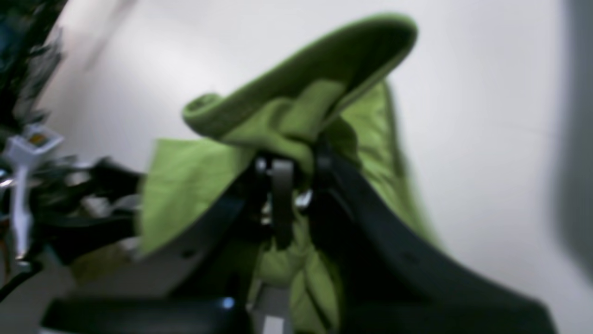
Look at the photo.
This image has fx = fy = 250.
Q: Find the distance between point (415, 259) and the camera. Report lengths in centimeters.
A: That's 6 cm.
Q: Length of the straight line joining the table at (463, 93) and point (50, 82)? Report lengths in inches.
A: About 43 in.
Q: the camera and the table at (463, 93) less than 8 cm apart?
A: No.
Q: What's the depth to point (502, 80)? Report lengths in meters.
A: It's about 0.17 m away.
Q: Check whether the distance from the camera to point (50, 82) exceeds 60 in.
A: No.
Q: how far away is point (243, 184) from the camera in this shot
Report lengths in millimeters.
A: Looks like 87 mm.
